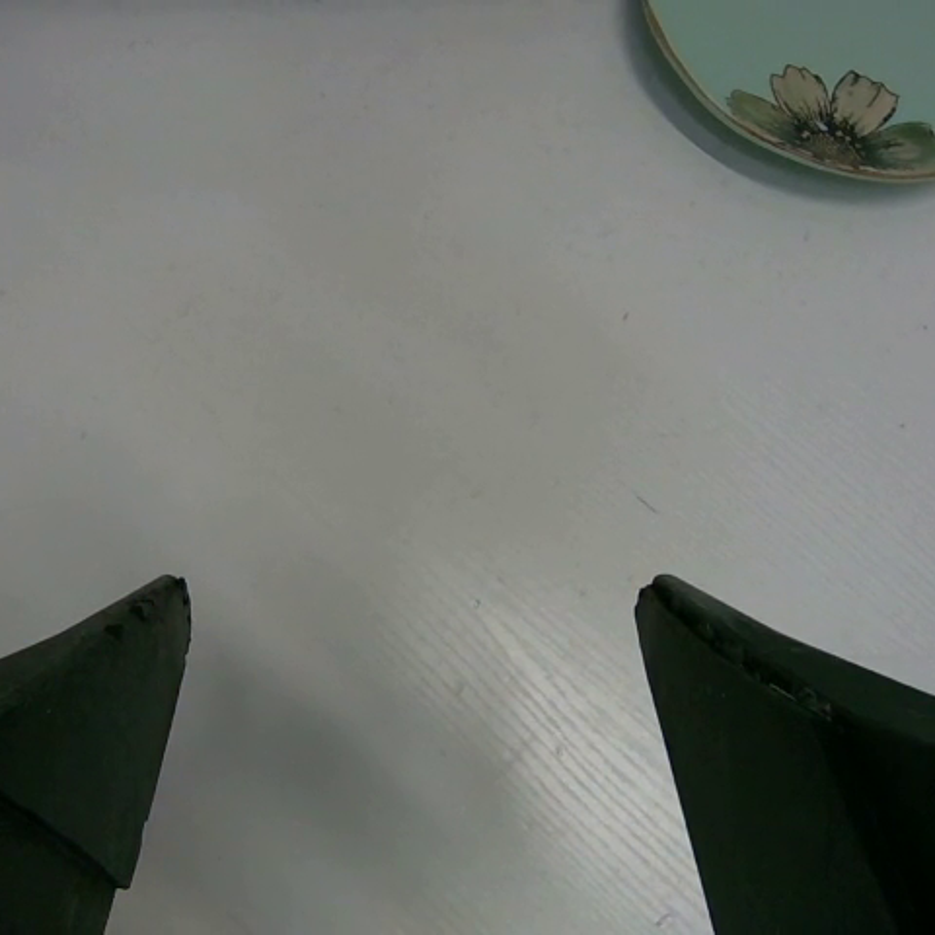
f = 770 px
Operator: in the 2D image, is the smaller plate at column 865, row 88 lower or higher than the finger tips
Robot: Higher.
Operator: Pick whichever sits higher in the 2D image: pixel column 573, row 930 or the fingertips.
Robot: The fingertips.
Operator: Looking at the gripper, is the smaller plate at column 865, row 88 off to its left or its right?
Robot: Right!
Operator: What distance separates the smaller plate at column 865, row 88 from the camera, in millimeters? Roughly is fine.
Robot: Around 345 millimeters.
